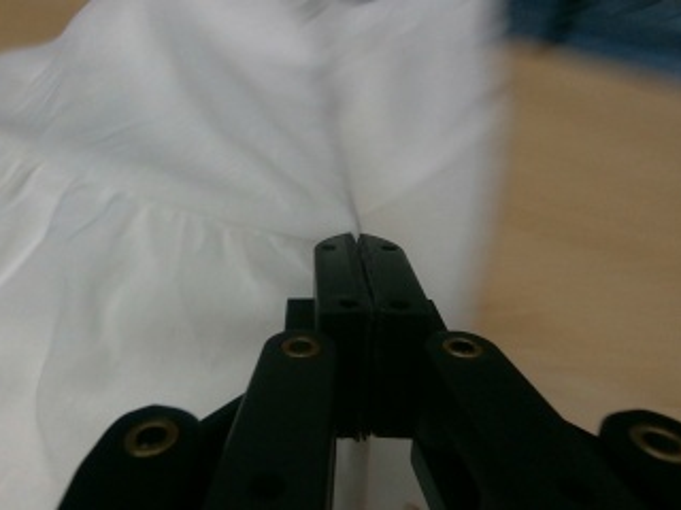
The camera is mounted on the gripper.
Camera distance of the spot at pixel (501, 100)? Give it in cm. The depth of the spot at pixel (501, 100) is 25.8 centimeters.
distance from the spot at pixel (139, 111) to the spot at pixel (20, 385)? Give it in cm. A straight line from the spot at pixel (139, 111) to the spot at pixel (20, 385) would be 11.5 centimeters long.
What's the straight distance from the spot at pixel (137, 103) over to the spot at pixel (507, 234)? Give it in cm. Measured point to point, the spot at pixel (137, 103) and the spot at pixel (507, 234) are 16.8 centimeters apart.
